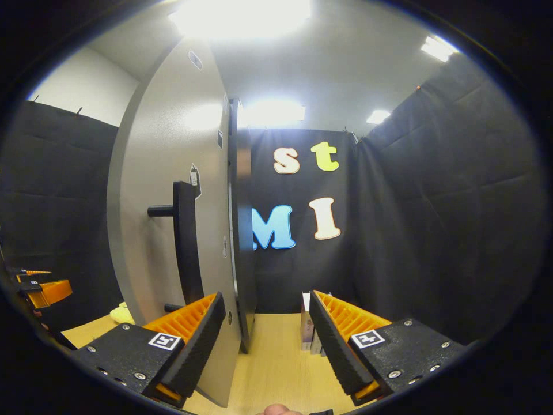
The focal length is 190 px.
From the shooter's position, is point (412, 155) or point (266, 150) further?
point (266, 150)

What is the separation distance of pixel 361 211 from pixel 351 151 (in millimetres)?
574

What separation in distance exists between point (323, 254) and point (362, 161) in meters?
0.80

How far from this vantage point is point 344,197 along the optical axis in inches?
46.92

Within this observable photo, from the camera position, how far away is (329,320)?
0.09 metres

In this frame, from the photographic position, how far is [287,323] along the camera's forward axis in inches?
25.43

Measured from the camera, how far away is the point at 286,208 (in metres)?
1.18

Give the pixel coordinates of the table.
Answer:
[276, 362]

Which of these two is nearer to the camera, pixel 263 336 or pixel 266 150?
pixel 263 336

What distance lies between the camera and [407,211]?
0.79 m

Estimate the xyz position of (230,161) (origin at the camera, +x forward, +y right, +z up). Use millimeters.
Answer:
(448, -117, 133)

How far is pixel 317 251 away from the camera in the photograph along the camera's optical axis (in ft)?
3.50

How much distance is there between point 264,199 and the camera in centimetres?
120.1

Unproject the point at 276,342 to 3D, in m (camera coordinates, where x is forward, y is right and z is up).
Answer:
(0.508, 0.009, -0.562)

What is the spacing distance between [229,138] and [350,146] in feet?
3.96

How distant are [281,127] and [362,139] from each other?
2.268ft

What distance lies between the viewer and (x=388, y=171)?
954 mm

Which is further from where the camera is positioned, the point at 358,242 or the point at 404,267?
the point at 358,242

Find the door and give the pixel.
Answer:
(160, 172)
